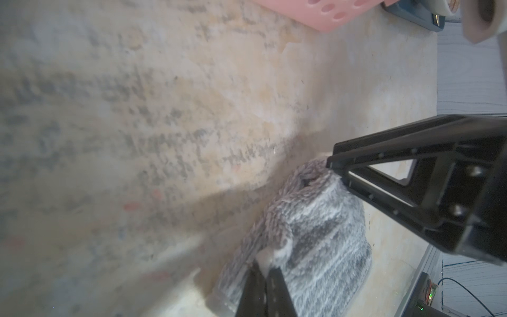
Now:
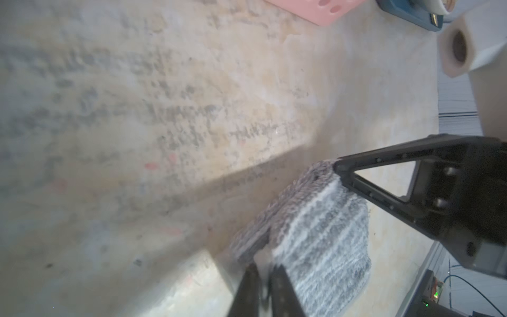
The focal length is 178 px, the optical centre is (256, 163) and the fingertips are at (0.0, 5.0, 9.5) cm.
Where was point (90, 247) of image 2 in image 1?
[58, 310]
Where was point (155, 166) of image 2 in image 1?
[135, 206]
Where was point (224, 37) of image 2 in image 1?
[215, 50]
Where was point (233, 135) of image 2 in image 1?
[226, 160]
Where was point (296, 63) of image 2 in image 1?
[296, 75]
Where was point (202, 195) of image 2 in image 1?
[192, 231]
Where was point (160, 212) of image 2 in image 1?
[143, 257]
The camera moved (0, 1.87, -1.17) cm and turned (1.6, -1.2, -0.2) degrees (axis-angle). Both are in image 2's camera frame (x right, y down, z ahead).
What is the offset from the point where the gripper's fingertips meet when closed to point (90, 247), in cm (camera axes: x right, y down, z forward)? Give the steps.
In image 1: (58, 310)
Lens distortion: small
Without the rotation = (58, 310) rotated by (-1.6, 1.2, 0.2) degrees = (61, 314)
Parallax in y = 314 - 247 = 67 px
Pixels from centre = 314 - 163 = 151 px
Depth = (focal length * move down - pixels from centre * move ahead) / parallax = (178 * 1.87 - 151 * (-1.17)) / 67 = (332.86 - (-176.67)) / 67 = 509.53 / 67 = 7.6 cm
Right of the camera ~ -7.2 cm
Down from the camera ~ 3.4 cm
Offset = (right, down, depth) - fingertips = (-7.2, 3.4, 7.6) - (0.0, 5.0, 9.5) = (-7.2, -1.6, -1.9) cm
Between the fingers? no
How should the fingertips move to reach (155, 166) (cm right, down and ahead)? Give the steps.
In image 1: (135, 206)
Lens distortion: small
Without the rotation = (135, 206) rotated by (-1.6, 1.2, 0.2) degrees = (139, 210)
Parallax in y = 210 - 166 = 44 px
Pixels from centre = 210 - 163 = 47 px
Depth = (focal length * move down - pixels from centre * move ahead) / parallax = (178 * 1.87 - 47 * (-1.17)) / 44 = (332.86 - (-54.99)) / 44 = 387.85 / 44 = 8.8 cm
Right of the camera = (x - centre x) * depth / focal length = (155 - 256) * 8.8 / 178 = -5.0 cm
Down from the camera = (y - centre y) * depth / focal length = (166 - 163) * 8.8 / 178 = 0.1 cm
Offset = (right, down, depth) - fingertips = (-5.0, 0.1, 8.8) - (0.0, 5.0, 9.5) = (-5.0, -4.9, -0.7) cm
Between the fingers? no
